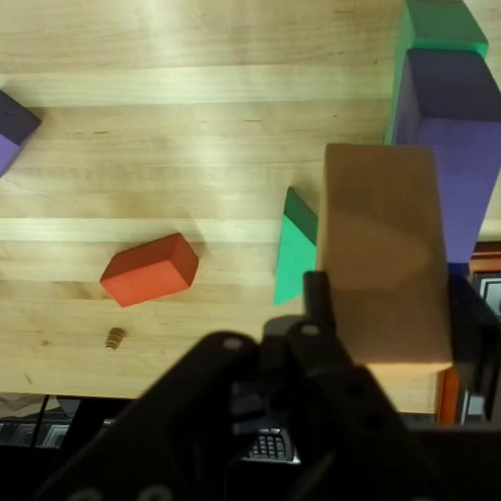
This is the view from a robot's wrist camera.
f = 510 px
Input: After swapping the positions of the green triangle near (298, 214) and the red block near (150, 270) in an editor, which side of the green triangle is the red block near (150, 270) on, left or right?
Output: right
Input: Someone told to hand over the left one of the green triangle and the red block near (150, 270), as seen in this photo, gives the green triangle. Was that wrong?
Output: yes
